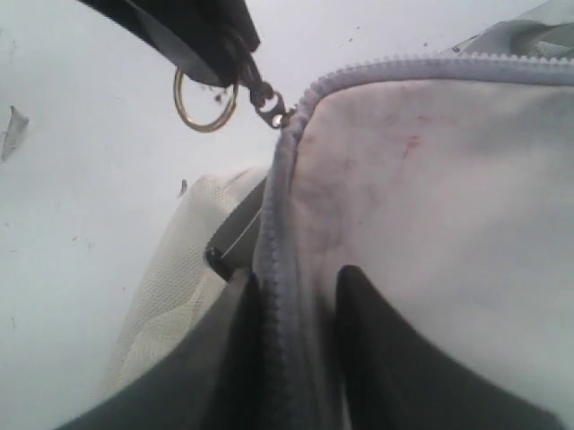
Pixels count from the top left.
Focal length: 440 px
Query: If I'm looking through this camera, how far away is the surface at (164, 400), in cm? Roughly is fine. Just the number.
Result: 6
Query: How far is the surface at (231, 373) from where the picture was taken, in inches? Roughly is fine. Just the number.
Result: 3
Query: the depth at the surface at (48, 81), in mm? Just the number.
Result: 330
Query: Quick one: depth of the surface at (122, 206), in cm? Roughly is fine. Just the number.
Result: 29
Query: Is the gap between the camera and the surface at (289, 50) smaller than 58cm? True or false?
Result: true
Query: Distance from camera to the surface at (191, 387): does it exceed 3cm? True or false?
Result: true
